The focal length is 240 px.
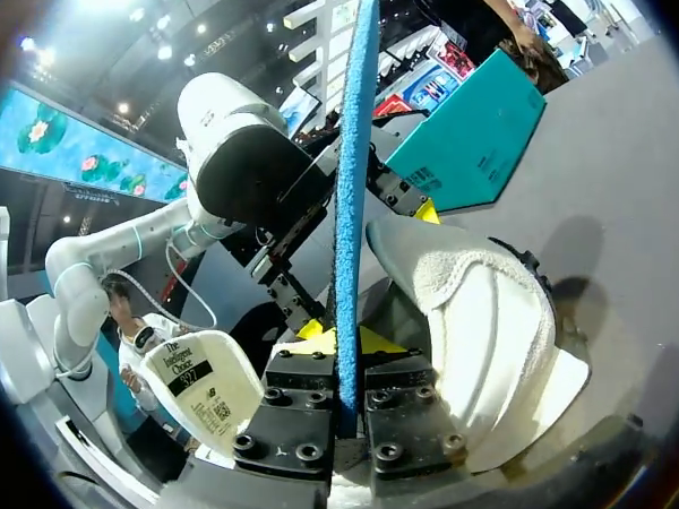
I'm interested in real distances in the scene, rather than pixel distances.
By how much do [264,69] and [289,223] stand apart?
268.15 inches

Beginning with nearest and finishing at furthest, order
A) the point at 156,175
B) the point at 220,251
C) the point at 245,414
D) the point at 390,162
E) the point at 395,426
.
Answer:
the point at 395,426
the point at 245,414
the point at 390,162
the point at 220,251
the point at 156,175

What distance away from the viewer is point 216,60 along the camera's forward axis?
3529mm

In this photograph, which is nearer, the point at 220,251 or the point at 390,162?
the point at 390,162

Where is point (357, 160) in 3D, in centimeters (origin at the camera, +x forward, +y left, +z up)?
(6.2, -0.5, 2.6)

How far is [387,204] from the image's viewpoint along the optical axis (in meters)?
0.148

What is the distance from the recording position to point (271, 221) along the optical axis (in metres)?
0.175

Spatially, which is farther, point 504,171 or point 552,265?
point 504,171

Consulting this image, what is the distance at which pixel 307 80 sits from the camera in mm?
5706

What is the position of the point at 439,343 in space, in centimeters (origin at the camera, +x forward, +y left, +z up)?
(7.0, -3.2, -2.9)

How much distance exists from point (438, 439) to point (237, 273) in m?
2.794

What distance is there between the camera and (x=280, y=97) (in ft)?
18.919

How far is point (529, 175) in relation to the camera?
8.58 inches

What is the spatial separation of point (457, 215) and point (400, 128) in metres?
2.612

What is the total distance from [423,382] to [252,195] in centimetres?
14.4

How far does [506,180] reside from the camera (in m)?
0.260

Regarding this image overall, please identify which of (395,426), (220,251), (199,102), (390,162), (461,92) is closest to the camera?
(395,426)

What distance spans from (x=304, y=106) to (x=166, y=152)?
12.885 ft

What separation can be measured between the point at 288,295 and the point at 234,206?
73mm

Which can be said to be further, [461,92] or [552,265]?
[461,92]

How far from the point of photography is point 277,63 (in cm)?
476.3

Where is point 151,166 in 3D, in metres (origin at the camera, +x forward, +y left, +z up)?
(4.248, 4.673, 2.060)

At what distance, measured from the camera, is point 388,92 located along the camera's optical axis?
5810 mm
